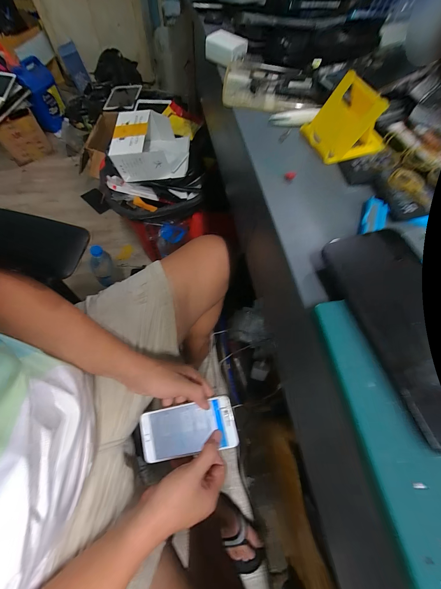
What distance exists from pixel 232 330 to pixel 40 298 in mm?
457

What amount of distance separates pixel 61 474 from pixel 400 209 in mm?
462

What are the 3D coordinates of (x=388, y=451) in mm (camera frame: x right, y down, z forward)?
(103, 96, 144)

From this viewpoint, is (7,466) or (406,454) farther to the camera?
(7,466)

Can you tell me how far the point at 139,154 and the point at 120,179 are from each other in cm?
13.9

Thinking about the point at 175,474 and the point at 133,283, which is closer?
the point at 175,474

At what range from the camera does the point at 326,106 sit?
28.2 cm

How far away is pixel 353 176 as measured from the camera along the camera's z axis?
265mm

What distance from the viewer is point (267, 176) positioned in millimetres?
269

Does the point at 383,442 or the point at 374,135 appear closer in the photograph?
the point at 383,442

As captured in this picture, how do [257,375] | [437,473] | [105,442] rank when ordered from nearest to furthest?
1. [437,473]
2. [105,442]
3. [257,375]

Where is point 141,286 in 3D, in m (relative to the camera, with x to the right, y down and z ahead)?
(-0.143, -0.015, 0.427)

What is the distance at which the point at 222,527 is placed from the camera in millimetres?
614

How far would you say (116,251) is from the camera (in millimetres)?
1082

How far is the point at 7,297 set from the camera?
32.6cm

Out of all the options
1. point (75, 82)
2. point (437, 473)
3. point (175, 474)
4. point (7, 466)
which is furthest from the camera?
point (75, 82)

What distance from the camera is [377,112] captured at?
24.2 cm

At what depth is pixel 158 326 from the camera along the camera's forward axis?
0.425m

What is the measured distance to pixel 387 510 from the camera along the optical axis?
0.444 feet

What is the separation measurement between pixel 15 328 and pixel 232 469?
2.395ft

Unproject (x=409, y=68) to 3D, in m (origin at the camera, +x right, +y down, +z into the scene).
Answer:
(0.250, -0.298, 0.313)

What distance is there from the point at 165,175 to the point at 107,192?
18.5 centimetres

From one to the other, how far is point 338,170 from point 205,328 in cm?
47.5
